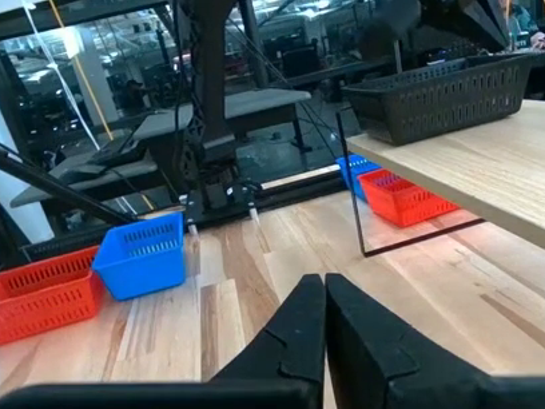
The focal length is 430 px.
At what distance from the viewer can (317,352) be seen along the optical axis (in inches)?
2.57

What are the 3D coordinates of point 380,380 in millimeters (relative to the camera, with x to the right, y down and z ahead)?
(15, 25, 60)

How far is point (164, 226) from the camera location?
2.205 feet

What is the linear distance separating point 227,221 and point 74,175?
0.57 metres

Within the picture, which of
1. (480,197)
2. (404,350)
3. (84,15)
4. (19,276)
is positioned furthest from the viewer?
(84,15)

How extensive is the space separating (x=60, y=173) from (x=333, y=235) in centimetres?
83.1

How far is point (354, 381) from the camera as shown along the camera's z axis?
0.241 ft

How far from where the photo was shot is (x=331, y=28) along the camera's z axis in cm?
346.2

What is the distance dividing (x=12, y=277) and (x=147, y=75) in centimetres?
311.9

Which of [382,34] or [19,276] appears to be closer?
[382,34]

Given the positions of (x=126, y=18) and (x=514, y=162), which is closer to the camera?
(x=514, y=162)

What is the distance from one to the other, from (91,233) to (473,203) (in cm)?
67.1

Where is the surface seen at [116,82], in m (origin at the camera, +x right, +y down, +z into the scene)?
(-1.202, -0.945, 3.408)

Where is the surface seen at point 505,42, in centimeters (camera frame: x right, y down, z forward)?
(23.2, -16.1, 42.7)

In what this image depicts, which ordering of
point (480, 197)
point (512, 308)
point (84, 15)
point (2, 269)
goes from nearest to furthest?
point (480, 197) → point (512, 308) → point (2, 269) → point (84, 15)

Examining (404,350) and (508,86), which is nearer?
(404,350)

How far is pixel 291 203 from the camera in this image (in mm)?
765

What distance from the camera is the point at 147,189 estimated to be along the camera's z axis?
1.12 metres

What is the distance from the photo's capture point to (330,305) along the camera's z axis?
3.36 inches

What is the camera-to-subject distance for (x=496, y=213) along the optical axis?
0.24m

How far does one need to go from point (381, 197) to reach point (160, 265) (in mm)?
305

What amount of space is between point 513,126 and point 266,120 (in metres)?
0.77

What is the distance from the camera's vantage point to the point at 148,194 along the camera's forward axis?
1.13 meters
